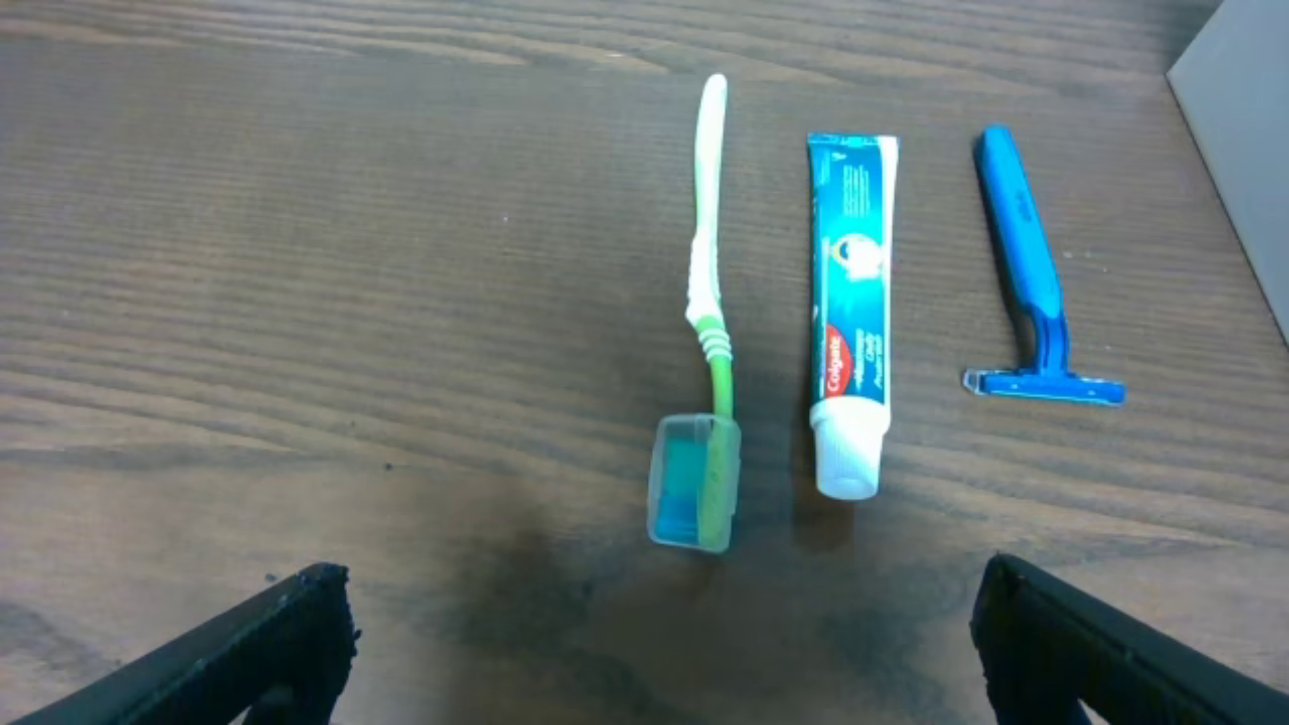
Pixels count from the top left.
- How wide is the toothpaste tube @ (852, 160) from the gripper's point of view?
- 2.2 cm
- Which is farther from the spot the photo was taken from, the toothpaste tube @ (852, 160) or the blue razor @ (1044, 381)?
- the toothpaste tube
